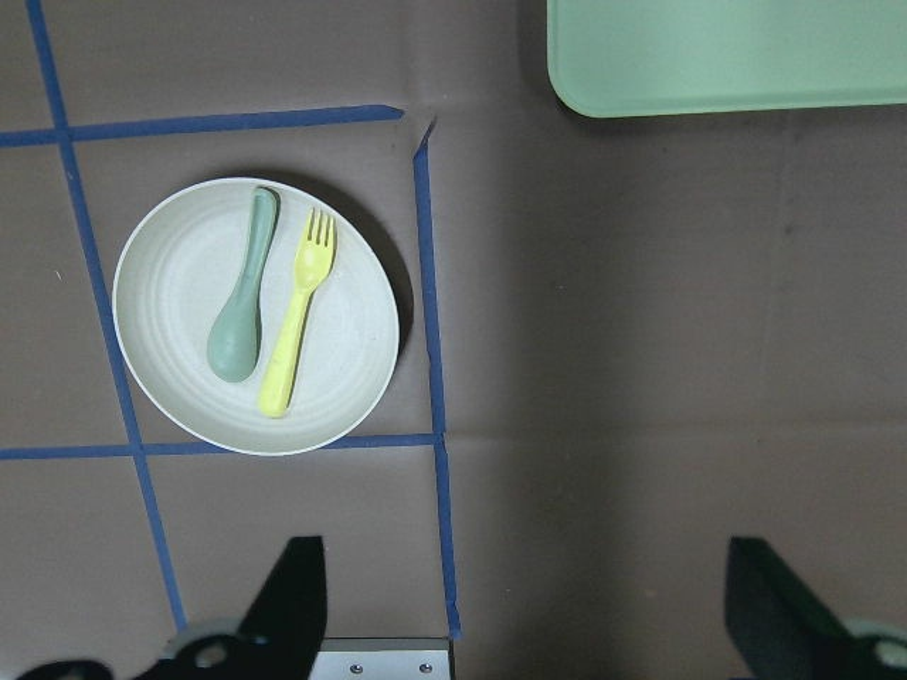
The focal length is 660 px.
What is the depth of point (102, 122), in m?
0.444
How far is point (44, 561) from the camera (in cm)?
57.2
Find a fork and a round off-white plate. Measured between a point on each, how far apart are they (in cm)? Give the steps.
Fork: at (316, 248), depth ≈ 45.7 cm
Round off-white plate: at (180, 261), depth ≈ 47.1 cm
Offset across the image ≈ 10.0 cm
Depth offset = 47.1 − 45.7 = 1.4 cm
Straight-line distance = √(offset across the image² + depth offset²) = √(10.0² + 1.4²) = 10.1 cm
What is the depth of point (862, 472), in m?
0.507
